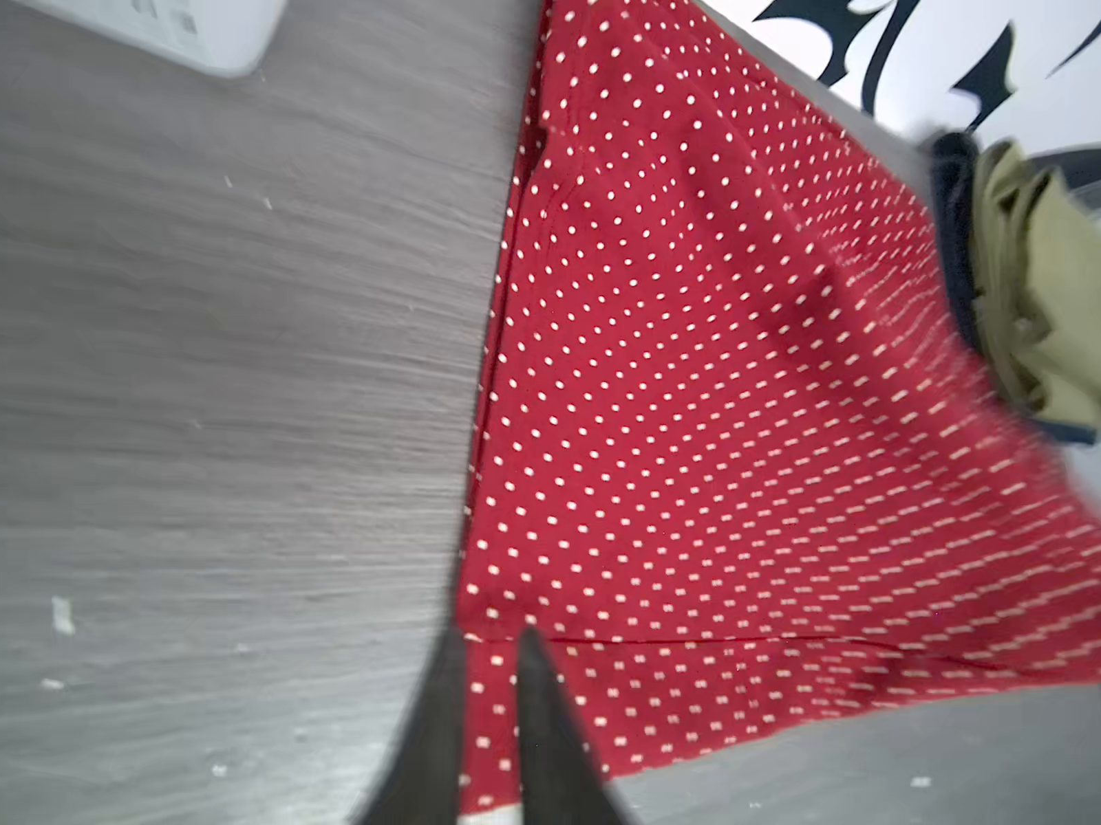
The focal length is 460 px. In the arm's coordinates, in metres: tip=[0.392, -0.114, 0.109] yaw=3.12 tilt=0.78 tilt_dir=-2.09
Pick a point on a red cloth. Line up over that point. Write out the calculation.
Red cloth: pixel (775, 522)
Spot straight below the gripper: (374, 584)
Error right in the picture ≈ 0.227 m
Error up in the picture ≈ 0.016 m
Picture right, in the arm's axes = (cos(yaw), sin(yaw)) = (cos(3.12), sin(3.12)) = (-1.000, 0.022)
Picture up, in the arm's axes = (-sin(yaw), cos(yaw)) = (-0.022, -1.000)
Move = error right * picture right + error up * picture up = 0.227 * (-1.000, 0.022) + 0.016 * (-0.022, -1.000) = (-0.227, -0.011) m
New position = tip + move = (0.392, -0.114) + (-0.227, -0.011) = (0.165, -0.125) m
Distance to move = sqrt((-0.227)^2 + (-0.011)^2) = 0.227 m
Already lined up (within 0.02 m)? 0.227 >= 0.02, so no
